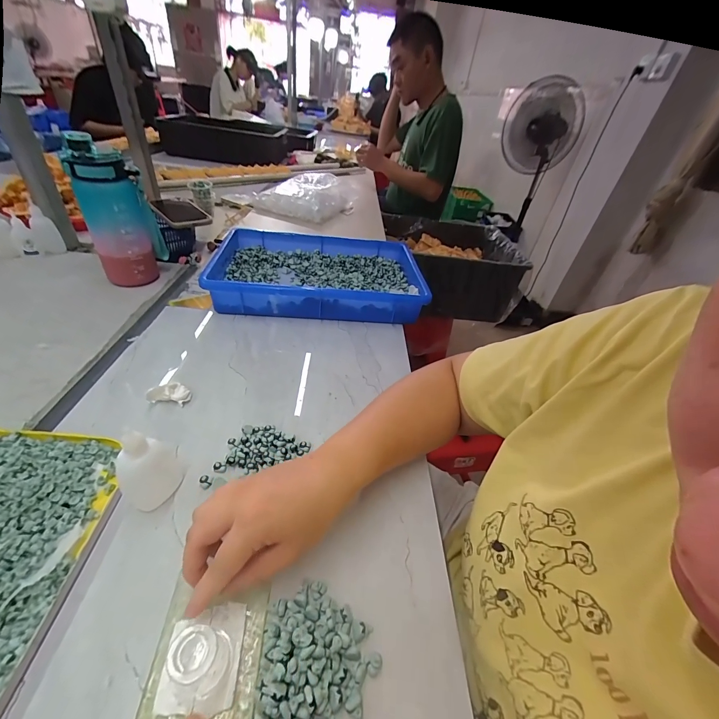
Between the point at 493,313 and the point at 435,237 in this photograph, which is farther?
the point at 435,237

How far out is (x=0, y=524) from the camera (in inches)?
9.65

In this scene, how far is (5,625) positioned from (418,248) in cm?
144.1

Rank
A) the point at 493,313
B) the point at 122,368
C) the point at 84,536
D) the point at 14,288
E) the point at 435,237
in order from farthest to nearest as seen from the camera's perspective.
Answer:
the point at 435,237, the point at 493,313, the point at 14,288, the point at 122,368, the point at 84,536

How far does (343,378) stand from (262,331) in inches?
6.26

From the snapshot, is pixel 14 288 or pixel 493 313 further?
pixel 493 313

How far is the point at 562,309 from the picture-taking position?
239.0 centimetres

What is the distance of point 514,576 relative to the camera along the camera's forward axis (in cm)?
23.5

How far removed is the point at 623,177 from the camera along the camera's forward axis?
207.8 cm

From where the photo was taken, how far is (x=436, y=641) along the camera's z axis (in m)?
0.25

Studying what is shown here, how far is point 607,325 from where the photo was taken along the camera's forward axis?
232 millimetres

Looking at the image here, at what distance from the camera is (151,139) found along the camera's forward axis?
148.5cm

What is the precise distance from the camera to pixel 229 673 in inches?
8.47

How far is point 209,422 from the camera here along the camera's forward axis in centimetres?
37.0

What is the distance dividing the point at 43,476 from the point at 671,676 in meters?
0.44

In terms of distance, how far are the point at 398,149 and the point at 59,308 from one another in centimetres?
168.0

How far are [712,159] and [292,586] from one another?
2411mm

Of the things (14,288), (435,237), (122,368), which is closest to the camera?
(122,368)

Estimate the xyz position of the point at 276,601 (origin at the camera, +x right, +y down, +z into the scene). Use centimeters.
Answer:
(-6.3, 18.4, 24.8)

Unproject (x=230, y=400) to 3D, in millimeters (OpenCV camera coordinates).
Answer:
(-158, 50, 400)

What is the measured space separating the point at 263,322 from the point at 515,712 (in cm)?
50.5

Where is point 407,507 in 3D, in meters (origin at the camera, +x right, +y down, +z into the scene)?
(0.047, 0.146, 0.321)

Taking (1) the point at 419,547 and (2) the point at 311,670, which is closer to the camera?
(2) the point at 311,670
